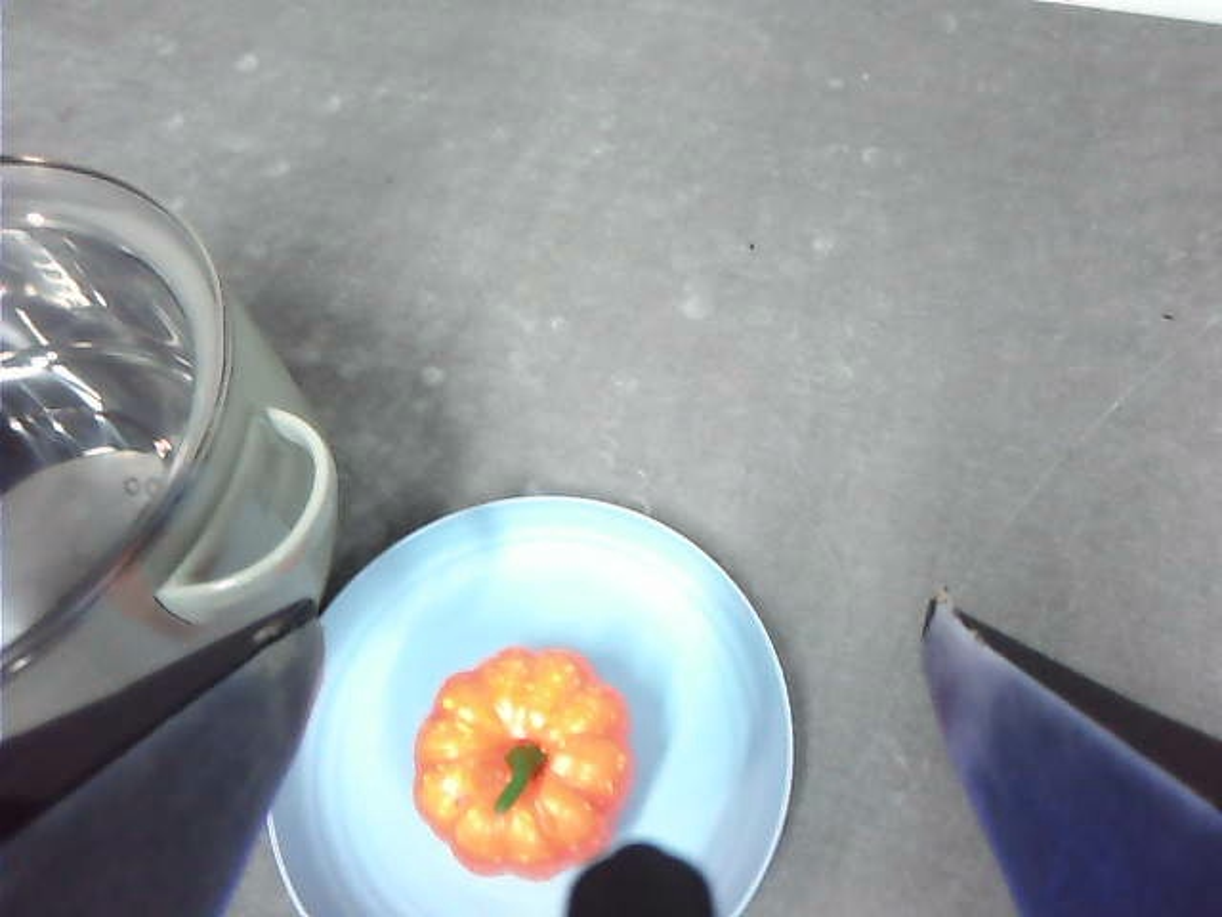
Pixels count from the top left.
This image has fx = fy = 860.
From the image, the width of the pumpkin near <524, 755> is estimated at 2.9 in.
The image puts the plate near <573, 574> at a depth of 15.2 in.
